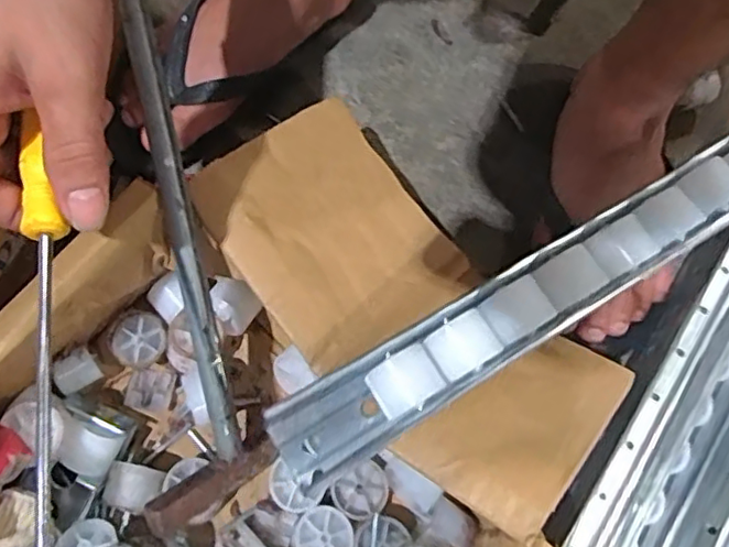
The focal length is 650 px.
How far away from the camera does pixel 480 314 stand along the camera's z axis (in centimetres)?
34.5

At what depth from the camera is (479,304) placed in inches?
13.67

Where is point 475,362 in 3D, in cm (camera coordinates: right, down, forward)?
(5.4, 4.3, 33.6)

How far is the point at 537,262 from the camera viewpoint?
1.181ft

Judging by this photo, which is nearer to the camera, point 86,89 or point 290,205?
point 86,89

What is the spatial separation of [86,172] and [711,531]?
1.304 ft

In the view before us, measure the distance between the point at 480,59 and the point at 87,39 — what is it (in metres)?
0.393

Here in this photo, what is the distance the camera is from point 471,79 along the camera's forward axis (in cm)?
53.8

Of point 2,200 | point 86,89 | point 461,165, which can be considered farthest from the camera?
point 461,165

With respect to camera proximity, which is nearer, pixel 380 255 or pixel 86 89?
pixel 86 89

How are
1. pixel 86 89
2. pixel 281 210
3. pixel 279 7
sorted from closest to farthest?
pixel 86 89 < pixel 281 210 < pixel 279 7

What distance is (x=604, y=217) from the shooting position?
375mm

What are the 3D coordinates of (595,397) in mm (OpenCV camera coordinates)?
(126, 67, 381)

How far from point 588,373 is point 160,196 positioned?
26.6cm

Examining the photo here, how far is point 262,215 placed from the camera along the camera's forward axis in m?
0.365

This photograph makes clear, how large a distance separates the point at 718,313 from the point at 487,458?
21.7 centimetres

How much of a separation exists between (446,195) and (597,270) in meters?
0.164

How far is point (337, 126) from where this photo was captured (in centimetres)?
41.6

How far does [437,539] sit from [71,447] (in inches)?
8.63

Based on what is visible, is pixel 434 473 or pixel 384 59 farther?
pixel 384 59

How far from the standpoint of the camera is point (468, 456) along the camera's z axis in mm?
345

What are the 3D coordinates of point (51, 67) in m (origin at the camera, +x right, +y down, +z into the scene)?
(-0.111, -0.073, 0.214)

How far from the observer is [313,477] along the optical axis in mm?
343
